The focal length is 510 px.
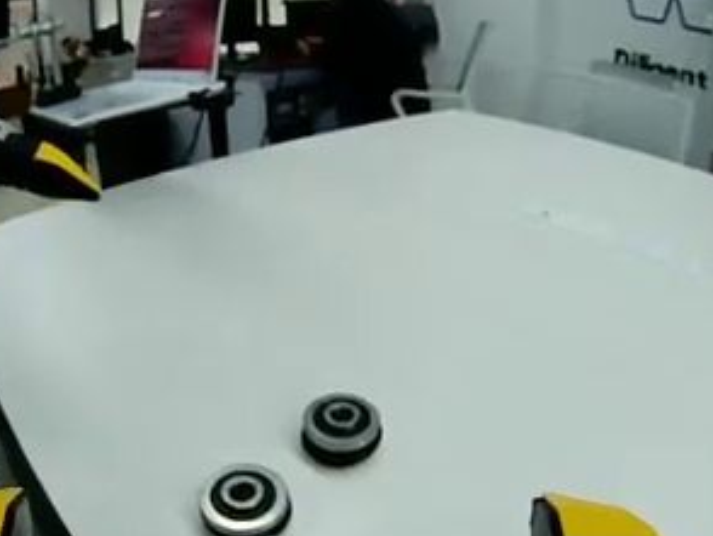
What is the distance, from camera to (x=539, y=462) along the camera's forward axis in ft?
0.88

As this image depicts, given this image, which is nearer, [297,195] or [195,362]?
[195,362]

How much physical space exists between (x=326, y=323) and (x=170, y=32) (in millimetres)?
685

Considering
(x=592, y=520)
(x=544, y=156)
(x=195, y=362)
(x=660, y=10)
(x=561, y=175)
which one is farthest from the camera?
(x=660, y=10)

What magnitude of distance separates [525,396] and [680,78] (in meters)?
2.29

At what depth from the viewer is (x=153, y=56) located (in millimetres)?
841

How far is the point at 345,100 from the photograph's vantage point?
2.08 m

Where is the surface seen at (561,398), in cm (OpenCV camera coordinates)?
(13.8, 8.7, 31.5)

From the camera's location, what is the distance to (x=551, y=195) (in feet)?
2.27

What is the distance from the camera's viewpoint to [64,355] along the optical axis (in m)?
0.32

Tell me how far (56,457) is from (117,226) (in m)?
0.34

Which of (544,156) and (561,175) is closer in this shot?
(561,175)

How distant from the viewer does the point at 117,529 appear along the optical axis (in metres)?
0.21

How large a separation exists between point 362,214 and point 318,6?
292.0 cm

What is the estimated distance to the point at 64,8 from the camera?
3.83 metres

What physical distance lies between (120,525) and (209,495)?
5.1cm

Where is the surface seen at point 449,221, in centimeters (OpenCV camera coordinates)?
(10.7, -5.1, 57.7)

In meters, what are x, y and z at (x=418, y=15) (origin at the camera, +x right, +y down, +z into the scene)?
(0.328, -1.195, 2.234)

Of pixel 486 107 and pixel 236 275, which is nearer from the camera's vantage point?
pixel 236 275

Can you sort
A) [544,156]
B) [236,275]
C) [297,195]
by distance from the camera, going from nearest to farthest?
1. [236,275]
2. [297,195]
3. [544,156]

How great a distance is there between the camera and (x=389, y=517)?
23.3 cm

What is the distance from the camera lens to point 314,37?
7.086 feet

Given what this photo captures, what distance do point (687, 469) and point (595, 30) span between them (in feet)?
7.62
